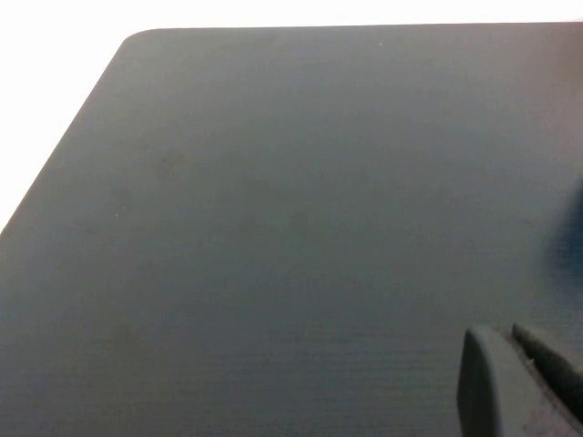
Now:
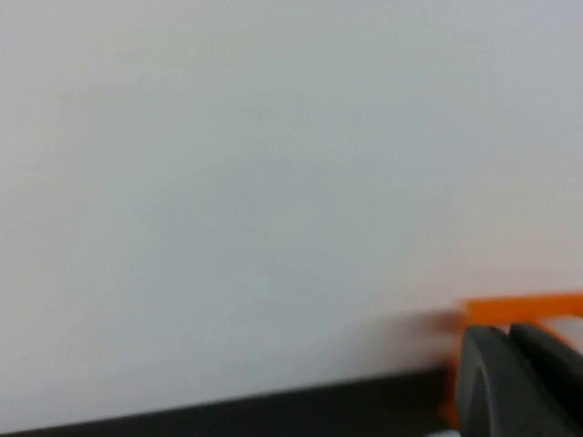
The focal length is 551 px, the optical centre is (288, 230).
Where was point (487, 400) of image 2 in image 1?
on the gripper
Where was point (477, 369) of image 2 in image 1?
on the gripper
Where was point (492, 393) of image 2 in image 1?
on the gripper
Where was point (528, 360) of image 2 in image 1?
on the gripper
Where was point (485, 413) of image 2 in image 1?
on the gripper
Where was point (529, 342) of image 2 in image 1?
on the gripper
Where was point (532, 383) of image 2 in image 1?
on the gripper
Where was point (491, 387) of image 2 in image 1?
on the gripper
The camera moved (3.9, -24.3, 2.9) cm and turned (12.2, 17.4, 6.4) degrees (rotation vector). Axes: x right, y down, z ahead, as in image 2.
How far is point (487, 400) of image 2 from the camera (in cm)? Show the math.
In image 1: it moves with the camera, so can't triangulate
Estimated depth ~ 7.9 cm
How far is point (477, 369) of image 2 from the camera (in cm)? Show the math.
In image 1: it moves with the camera, so can't triangulate
Estimated depth ~ 9.1 cm
